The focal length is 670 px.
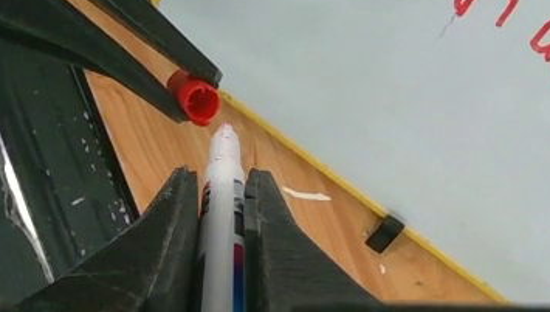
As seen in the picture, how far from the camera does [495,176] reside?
1.248ft

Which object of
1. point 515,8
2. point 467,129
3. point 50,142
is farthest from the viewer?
point 50,142

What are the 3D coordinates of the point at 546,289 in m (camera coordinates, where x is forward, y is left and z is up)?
(0.413, -0.162, -0.079)

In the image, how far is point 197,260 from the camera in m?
0.119

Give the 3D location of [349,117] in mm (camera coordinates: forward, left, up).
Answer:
(404, -45, 24)

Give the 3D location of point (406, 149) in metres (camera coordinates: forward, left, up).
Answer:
(0.398, -0.078, 0.004)

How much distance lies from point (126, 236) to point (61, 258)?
0.375 metres

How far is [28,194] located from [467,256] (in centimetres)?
29.3

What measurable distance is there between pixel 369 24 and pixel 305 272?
11.26 inches

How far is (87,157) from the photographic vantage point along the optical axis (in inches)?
18.25

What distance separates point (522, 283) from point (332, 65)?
17.8 cm

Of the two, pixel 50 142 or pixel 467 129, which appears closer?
pixel 467 129

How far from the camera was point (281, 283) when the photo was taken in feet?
0.283

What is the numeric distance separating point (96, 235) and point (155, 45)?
28.9 centimetres

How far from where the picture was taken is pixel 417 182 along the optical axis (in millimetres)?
409

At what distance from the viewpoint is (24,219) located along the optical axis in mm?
454

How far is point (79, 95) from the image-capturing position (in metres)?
0.469

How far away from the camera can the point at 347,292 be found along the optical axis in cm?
8.3

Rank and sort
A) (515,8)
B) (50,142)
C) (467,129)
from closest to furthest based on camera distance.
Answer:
(515,8)
(467,129)
(50,142)

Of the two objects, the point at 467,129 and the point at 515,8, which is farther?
the point at 467,129

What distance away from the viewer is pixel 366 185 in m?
0.430

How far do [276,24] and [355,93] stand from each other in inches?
2.43
